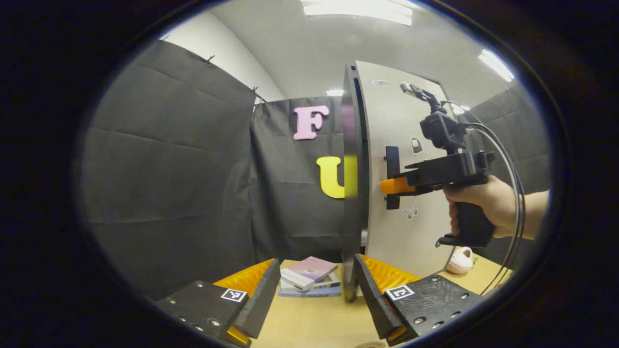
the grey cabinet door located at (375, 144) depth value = 35.6 centimeters.
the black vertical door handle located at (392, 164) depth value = 30.2 centimeters.
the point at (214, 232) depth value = 72.4 centimeters.
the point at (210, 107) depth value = 75.1 centimeters.
